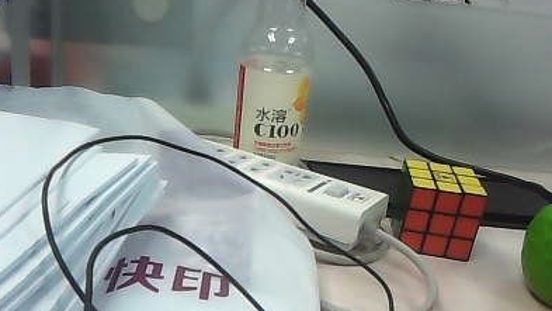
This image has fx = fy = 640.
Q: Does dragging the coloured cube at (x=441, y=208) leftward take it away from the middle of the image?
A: no
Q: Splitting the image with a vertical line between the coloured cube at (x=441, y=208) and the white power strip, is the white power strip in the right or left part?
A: left
